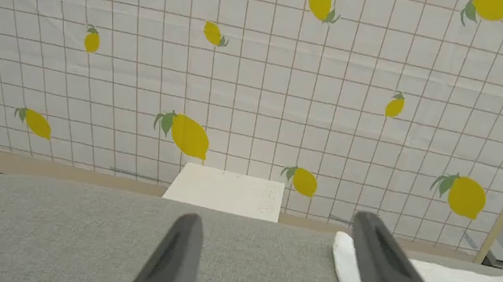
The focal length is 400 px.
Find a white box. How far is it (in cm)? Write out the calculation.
Location: (228, 192)
Endpoints: (175, 178), (281, 203)
Span in pixels = sqrt((281 - 175)^2 + (203 - 178)^2) = 109 px
Real span ≈ 22.7 cm
Distance from the camera = focal length * real span / span in pixels = 400 * 22.7 / 109 = 83.3 cm
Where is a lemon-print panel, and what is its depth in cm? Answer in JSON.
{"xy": [270, 68], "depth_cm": 76.7}
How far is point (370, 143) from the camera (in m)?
0.815
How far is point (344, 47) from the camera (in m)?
0.730
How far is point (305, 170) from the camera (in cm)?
86.5
